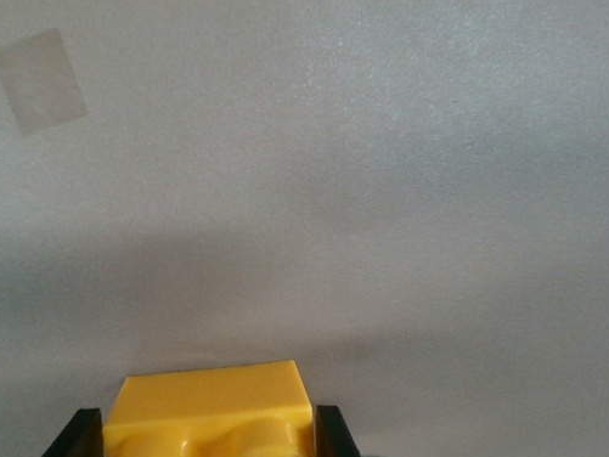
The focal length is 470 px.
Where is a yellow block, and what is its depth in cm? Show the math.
Position in the image: (199, 441)
Endpoints: (105, 447), (313, 447)
Size in the image = 313 - 105 = 208 px
Actual size ≈ 6.0 cm
Distance = focal length · actual size / size in the image = 470 · 6.0 / 208 = 13.6 cm
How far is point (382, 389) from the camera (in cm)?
17.5
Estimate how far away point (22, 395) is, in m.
0.169
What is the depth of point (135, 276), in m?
0.165
